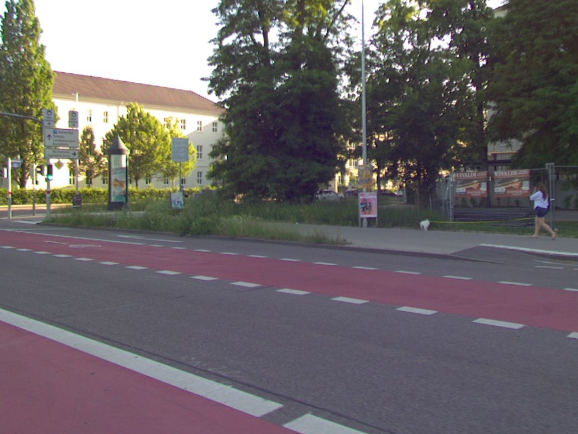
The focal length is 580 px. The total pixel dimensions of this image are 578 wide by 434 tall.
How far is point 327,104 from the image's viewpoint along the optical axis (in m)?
32.8

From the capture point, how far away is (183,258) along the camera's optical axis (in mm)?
12919

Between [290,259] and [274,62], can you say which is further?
[274,62]

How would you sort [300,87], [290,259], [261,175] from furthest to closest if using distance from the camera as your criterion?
[261,175], [300,87], [290,259]

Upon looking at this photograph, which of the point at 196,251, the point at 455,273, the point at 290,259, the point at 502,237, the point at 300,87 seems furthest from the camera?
the point at 300,87

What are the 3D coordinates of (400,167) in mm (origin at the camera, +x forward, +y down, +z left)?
(23291, -1966, -4544)

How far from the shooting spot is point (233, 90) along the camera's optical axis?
3340cm

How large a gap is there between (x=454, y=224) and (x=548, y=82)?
840 centimetres

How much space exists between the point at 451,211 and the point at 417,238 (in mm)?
6383

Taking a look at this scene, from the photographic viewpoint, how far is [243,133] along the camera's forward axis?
27536mm

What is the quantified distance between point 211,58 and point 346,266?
2349 centimetres

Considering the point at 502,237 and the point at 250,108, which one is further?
the point at 250,108

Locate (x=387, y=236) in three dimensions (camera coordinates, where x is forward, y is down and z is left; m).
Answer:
(18.02, 0.58, -3.08)

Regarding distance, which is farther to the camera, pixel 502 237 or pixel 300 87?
pixel 300 87

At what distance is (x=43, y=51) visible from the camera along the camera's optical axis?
6083 cm

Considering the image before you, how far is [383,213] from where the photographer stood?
21920 mm

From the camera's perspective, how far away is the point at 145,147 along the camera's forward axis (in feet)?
222

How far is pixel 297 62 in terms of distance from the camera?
97.4 feet

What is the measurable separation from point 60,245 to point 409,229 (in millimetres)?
11127

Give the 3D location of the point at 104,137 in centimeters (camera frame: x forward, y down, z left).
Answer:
(6989, -941, 2245)

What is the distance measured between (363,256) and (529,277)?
179 inches

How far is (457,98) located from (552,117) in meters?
4.19

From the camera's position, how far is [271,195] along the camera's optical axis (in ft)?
89.3
